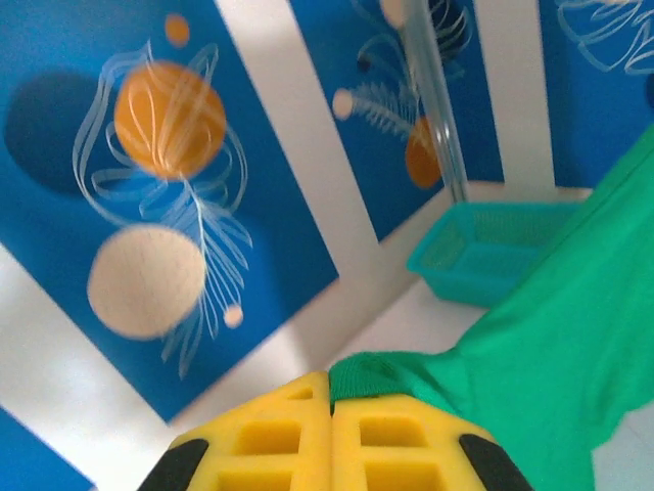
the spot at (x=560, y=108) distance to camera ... 735 millimeters.
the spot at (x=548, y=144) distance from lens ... 790 millimeters.
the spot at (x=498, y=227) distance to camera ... 921 millimeters.
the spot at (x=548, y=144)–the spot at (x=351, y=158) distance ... 392 millimeters.
